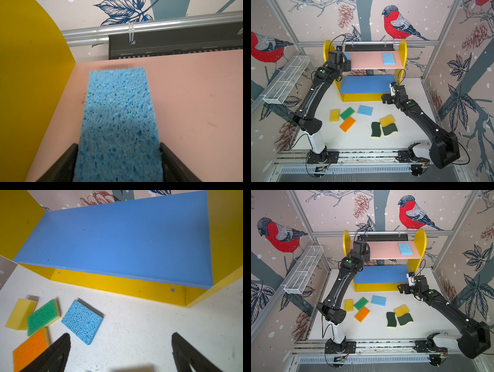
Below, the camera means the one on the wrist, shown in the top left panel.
Input: Please report the distance between the lens and the light-blue sponge located at column 118, row 110. (in inches)
Output: 4.3
Input: How far should you strafe to line up with the light-blue sponge located at column 118, row 110 (inches)? Count right as positive.
Output: +0.1
